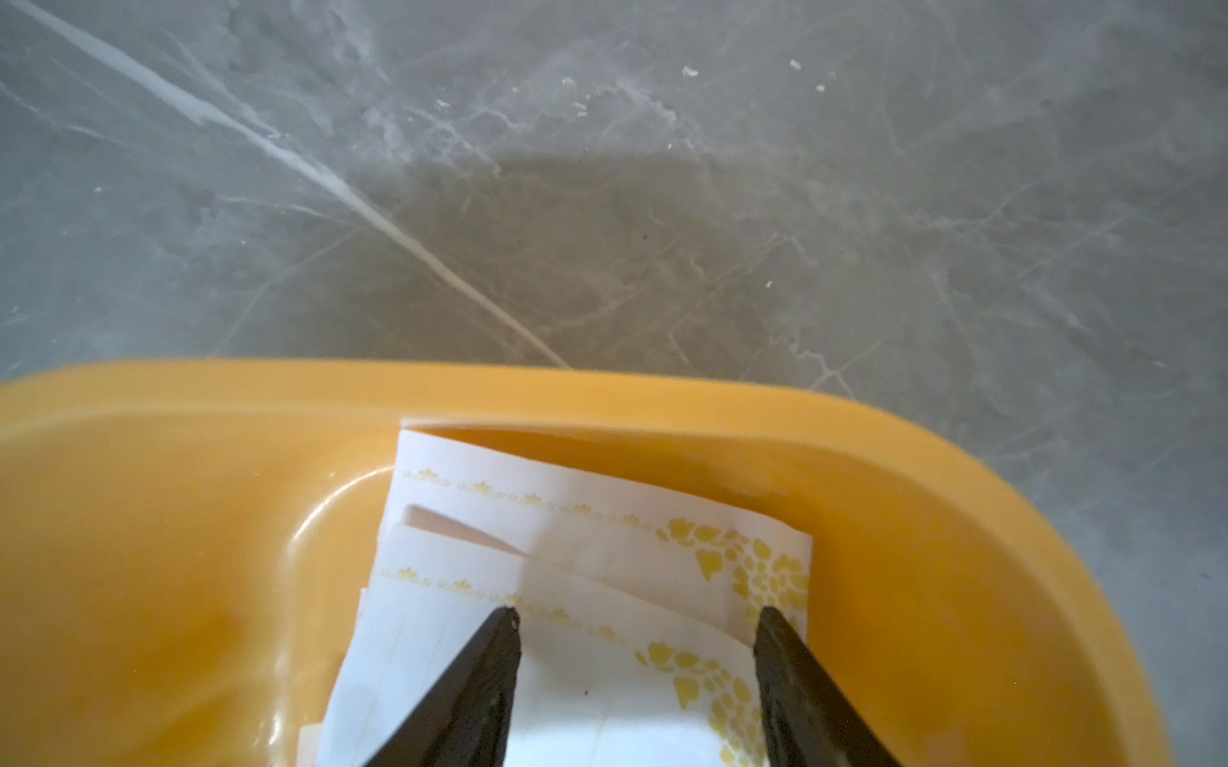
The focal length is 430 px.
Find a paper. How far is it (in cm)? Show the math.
Pixel: (705, 557)
Edge pixels: (394, 473), (807, 595)
Size in the image = √((807 − 394)² + (595 − 473)²) = 431 px
True size ≈ 9.0 cm
Distance = focal length × true size / size in the image = 430 × 9.0 / 431 = 9.0 cm
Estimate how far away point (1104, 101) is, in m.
0.127
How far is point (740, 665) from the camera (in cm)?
8.9
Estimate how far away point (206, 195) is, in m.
0.117
